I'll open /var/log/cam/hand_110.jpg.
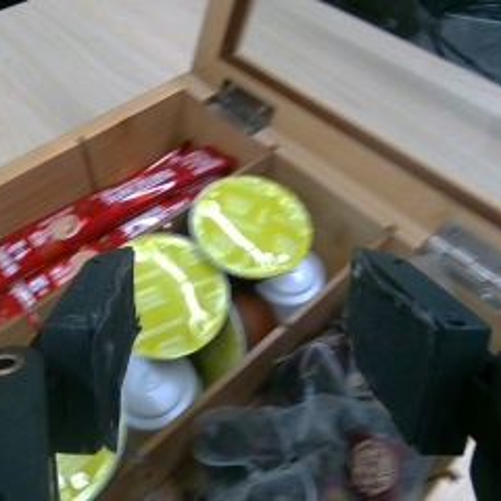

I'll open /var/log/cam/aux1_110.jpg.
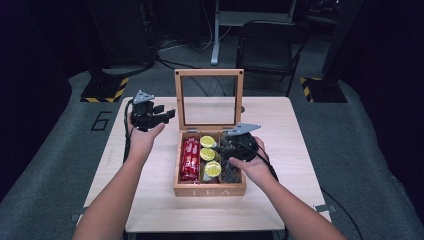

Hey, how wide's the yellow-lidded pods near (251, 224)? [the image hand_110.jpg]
~2.2in

